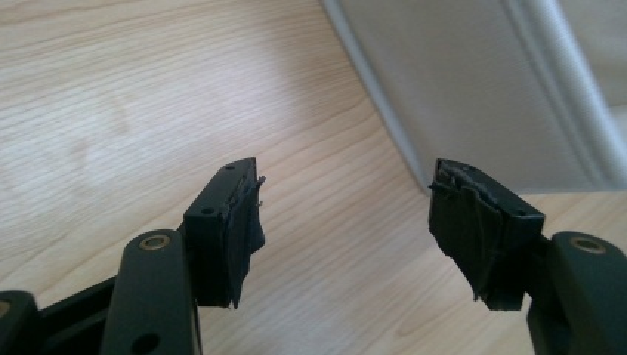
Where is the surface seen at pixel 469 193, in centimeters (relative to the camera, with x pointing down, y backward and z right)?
(0.4, -8.5, 4.1)

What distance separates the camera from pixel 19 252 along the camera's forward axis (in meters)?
0.129

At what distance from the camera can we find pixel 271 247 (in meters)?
0.163

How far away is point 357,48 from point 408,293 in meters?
0.145

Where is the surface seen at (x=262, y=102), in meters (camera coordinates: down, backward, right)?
(-0.039, -0.168, -0.027)

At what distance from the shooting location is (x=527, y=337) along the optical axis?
215mm

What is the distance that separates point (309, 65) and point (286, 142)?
0.152 ft

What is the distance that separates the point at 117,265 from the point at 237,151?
7.3cm

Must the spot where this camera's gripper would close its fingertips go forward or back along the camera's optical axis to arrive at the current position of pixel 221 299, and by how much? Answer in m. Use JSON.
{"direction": "back", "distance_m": 0.036}

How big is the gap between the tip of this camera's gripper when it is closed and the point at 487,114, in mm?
72

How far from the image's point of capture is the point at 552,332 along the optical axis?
0.207 feet

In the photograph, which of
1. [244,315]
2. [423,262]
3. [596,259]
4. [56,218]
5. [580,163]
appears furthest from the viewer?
[423,262]

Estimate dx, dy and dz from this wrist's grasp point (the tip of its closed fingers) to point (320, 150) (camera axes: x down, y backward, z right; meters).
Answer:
(-0.023, -0.063, -0.006)

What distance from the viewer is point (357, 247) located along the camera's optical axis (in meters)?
0.179

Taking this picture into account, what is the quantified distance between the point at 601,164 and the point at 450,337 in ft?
0.450

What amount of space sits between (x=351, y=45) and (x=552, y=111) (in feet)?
0.357

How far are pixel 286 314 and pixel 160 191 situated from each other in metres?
0.086

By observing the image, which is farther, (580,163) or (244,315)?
(244,315)

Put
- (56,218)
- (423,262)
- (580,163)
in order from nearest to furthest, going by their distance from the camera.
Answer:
(580,163), (56,218), (423,262)

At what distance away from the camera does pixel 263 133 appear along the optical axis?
167 millimetres

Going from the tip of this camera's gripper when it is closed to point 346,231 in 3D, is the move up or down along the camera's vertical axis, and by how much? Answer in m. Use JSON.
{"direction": "down", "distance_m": 0.022}

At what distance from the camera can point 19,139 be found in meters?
0.131

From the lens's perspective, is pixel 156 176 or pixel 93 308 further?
pixel 156 176

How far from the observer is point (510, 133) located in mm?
126

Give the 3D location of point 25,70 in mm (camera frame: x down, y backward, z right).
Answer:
(-45, -134, -121)

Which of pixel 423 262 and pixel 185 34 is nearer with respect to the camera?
pixel 185 34

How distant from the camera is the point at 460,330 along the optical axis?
0.648 feet
